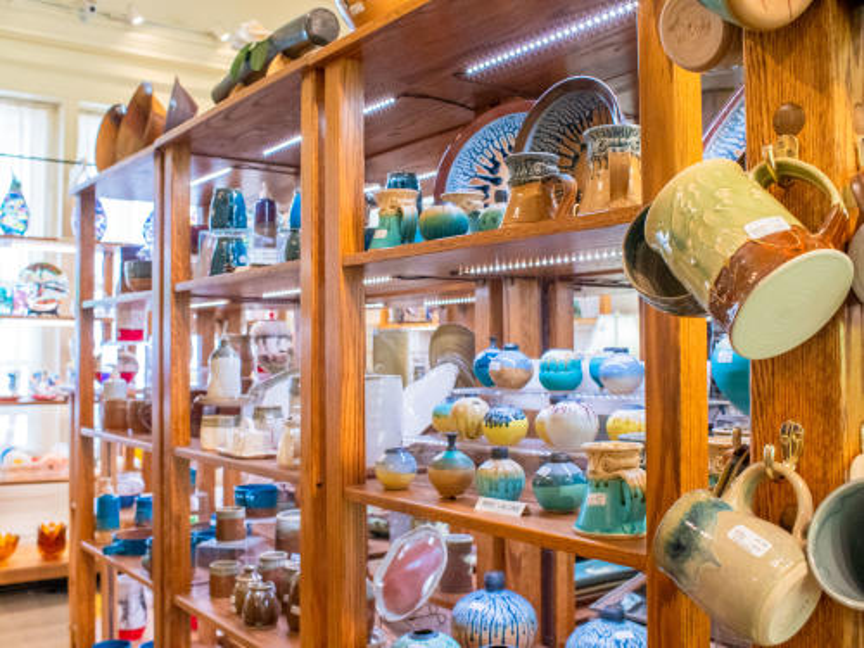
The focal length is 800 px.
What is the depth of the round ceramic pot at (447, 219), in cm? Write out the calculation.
Edges: (418, 221), (470, 221)
True span ≈ 9.2 cm
Span in pixels = 470 - 418 = 52 px
Depth = focal length * true span / span in pixels = 800 * 9.2 / 52 = 141.5 cm
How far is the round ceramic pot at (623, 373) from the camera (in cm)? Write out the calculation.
Edges: (598, 373), (644, 373)
True span ≈ 8.3 cm
Span in pixels = 644 - 598 = 46 px
Depth = focal length * true span / span in pixels = 800 * 8.3 / 46 = 144.3 cm
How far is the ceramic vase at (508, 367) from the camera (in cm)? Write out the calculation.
Edges: (511, 344), (511, 390)
True span ≈ 9.1 cm
Span in pixels = 390 - 344 = 46 px
Depth = focal length * true span / span in pixels = 800 * 9.1 / 46 = 158.3 cm
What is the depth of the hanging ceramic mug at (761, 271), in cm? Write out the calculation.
Edges: (645, 219), (846, 219)
True span ≈ 16.7 cm
Span in pixels = 846 - 645 = 201 px
Depth = focal length * true span / span in pixels = 800 * 16.7 / 201 = 66.5 cm
